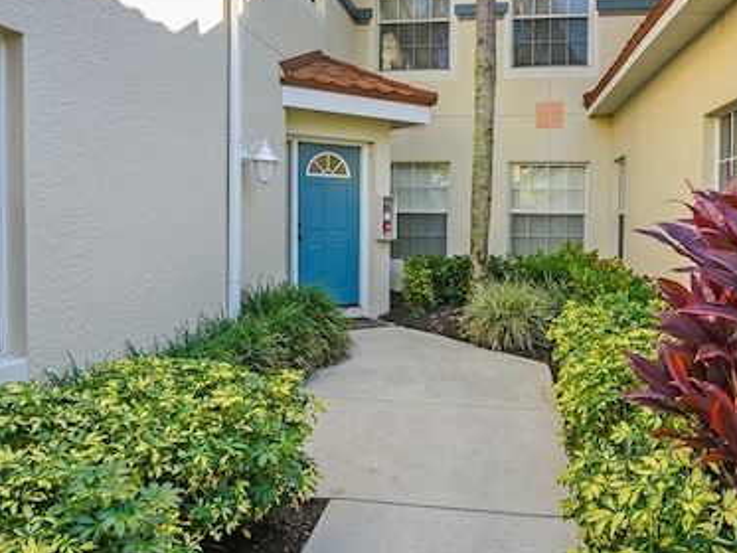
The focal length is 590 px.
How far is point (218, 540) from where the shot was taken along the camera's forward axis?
2833 mm

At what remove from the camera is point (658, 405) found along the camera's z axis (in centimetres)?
223

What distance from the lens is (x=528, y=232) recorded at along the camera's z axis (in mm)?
10565

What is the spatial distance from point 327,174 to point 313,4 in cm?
262

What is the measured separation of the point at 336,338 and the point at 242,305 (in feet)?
3.55

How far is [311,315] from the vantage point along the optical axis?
647 cm

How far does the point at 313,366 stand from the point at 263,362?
656 millimetres

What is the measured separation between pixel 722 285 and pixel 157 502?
2153 mm

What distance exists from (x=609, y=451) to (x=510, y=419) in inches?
82.7

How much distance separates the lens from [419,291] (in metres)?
8.99

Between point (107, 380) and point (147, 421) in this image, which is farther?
point (107, 380)

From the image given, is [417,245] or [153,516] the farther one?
[417,245]

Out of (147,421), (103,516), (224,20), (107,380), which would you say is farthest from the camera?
(224,20)

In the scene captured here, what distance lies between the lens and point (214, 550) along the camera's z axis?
3.00 meters

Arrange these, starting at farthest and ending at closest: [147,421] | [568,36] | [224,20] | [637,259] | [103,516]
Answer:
1. [568,36]
2. [637,259]
3. [224,20]
4. [147,421]
5. [103,516]

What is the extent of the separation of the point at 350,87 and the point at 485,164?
2082mm

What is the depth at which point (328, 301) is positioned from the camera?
6.82m

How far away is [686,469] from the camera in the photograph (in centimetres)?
231

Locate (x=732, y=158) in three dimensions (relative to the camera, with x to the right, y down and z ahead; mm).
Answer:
(3456, -1118, 5296)

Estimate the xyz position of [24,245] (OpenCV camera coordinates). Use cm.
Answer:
(-209, -20, 376)

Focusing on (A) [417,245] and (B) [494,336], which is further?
(A) [417,245]

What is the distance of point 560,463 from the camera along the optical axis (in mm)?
3911

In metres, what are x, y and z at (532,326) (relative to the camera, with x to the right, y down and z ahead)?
(1.93, 0.57, 6.83)
